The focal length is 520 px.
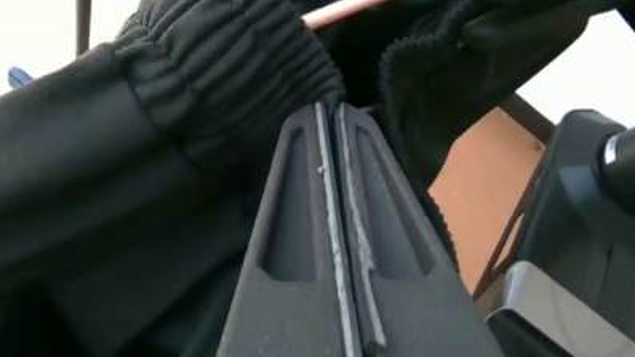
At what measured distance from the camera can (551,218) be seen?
500mm

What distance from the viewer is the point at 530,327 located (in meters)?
0.45

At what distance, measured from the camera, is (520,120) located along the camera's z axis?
1.74 metres

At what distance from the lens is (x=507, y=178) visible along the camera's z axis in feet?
5.38

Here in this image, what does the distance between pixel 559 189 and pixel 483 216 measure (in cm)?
107.2

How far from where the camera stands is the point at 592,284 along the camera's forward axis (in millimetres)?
490

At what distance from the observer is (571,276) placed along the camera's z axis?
1.588 ft

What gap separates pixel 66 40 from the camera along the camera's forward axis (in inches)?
48.76

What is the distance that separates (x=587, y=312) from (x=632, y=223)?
4.39 inches

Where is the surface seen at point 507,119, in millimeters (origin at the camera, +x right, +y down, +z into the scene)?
(620, -197, 1729)

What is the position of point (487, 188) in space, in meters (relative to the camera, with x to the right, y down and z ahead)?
(0.506, 0.026, 1.595)

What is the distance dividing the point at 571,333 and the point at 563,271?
0.05m

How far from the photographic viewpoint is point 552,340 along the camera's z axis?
1.483 ft

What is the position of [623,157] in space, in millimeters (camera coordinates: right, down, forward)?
(289, -20, 506)

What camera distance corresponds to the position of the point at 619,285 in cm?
50.1
